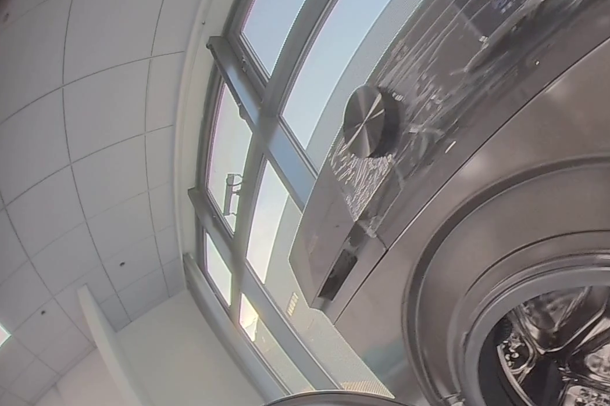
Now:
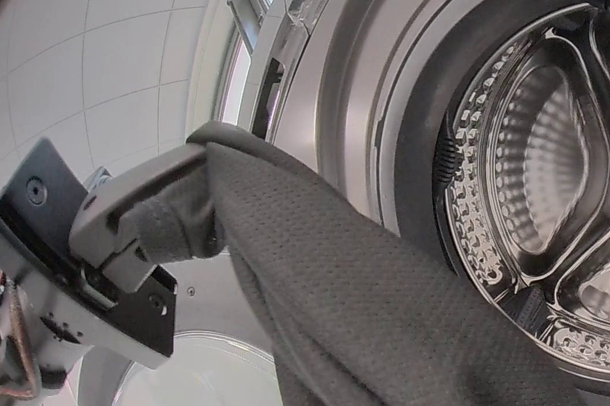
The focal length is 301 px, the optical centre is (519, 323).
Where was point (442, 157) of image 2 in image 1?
[499, 331]
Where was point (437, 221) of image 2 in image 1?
[494, 365]
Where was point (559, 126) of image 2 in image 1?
hidden
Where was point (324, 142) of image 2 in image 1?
[407, 324]
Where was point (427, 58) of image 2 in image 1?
[506, 313]
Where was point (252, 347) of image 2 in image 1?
out of view
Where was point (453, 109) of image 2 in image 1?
[509, 306]
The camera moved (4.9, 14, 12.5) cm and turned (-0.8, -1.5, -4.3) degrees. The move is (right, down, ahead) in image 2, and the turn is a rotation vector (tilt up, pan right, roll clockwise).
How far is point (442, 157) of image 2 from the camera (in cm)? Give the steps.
In image 1: (499, 331)
Lens distortion: too large to triangulate
Estimated depth ~ 22.6 cm
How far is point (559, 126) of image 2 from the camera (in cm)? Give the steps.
In image 1: hidden, so can't triangulate
Estimated depth ~ 39.4 cm
